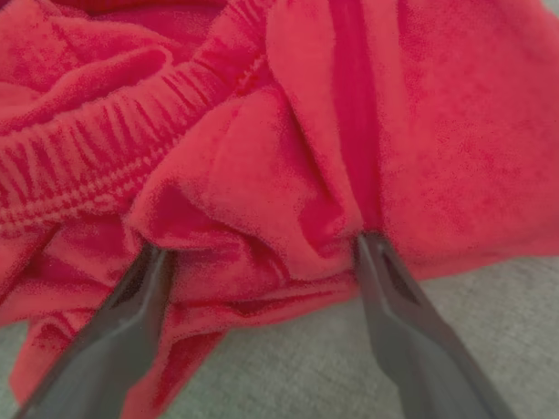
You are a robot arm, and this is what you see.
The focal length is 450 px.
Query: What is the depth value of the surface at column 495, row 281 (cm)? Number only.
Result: 11.3
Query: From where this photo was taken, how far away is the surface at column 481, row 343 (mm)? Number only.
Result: 104
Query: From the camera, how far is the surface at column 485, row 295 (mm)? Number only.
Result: 111
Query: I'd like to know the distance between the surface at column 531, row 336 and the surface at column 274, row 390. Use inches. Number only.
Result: 2.5
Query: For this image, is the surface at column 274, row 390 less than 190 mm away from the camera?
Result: Yes.
